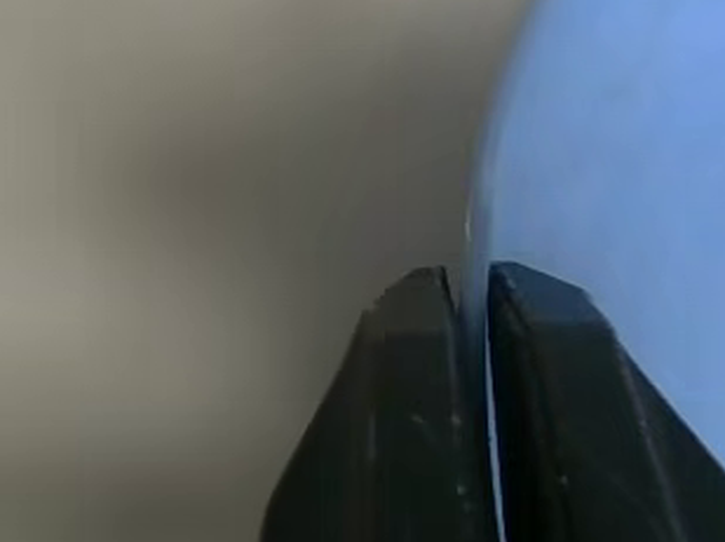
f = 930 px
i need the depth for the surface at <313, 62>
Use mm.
145mm
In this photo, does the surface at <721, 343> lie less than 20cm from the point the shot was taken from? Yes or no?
yes
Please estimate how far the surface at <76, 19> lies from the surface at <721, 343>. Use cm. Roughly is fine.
10cm
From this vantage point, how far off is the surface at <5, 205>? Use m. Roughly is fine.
0.13m
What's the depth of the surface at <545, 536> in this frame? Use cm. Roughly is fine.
6cm
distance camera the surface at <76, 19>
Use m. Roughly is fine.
0.14m
